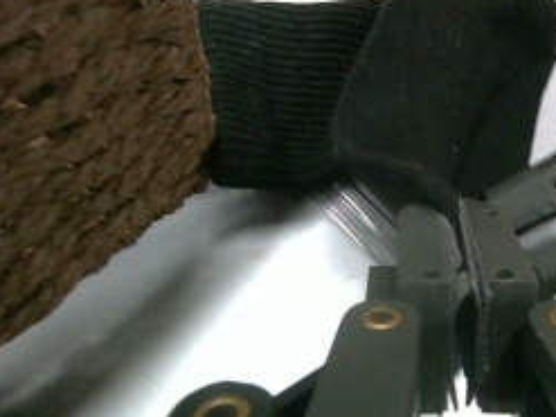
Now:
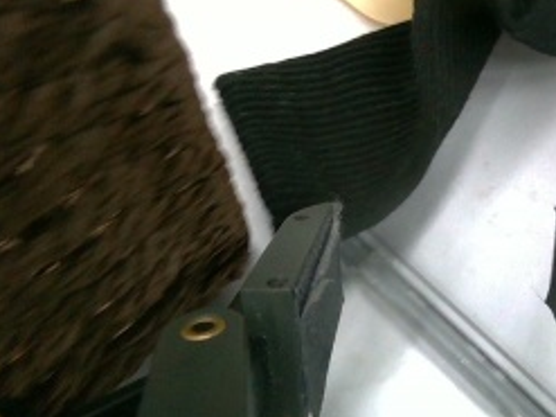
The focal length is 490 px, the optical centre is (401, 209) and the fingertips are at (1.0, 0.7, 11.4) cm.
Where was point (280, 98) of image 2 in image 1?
[252, 38]
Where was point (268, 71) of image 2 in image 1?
[248, 8]
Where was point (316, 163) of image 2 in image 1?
[269, 112]
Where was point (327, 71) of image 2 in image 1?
[303, 24]
